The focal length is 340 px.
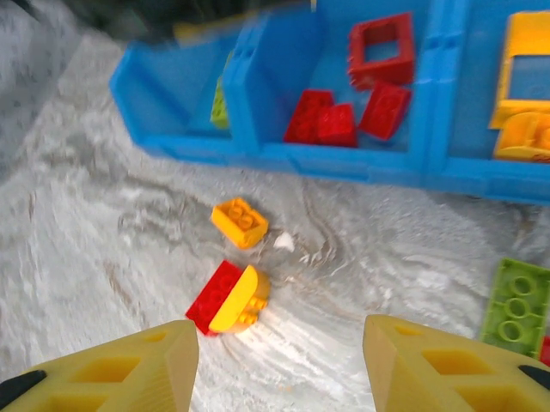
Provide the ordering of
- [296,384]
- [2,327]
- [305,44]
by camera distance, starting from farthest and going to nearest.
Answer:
1. [2,327]
2. [305,44]
3. [296,384]

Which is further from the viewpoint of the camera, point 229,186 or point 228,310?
point 229,186

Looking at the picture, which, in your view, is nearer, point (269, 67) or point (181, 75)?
point (269, 67)

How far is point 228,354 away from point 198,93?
1.026 feet

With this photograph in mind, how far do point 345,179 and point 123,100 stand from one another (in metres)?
0.236

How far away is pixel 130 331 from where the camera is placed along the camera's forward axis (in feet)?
1.150

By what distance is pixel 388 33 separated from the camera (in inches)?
13.73

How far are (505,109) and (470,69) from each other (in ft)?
0.252

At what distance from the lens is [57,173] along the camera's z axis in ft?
1.647

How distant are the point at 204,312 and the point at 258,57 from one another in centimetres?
22.8

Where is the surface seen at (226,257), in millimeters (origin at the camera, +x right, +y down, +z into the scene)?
(-51, 52, 343)

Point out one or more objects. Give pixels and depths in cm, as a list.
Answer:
- yellow half-round (241, 300): 28.6 cm
- orange brick (240, 222): 32.0 cm

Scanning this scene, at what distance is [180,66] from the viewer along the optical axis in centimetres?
39.6

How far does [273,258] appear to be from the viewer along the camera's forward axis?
12.75 inches

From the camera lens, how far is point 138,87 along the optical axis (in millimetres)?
350

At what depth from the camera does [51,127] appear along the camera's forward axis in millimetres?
556

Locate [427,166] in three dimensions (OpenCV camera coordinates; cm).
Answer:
(11.0, -2.9, 24.3)

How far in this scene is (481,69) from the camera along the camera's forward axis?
31.5 centimetres
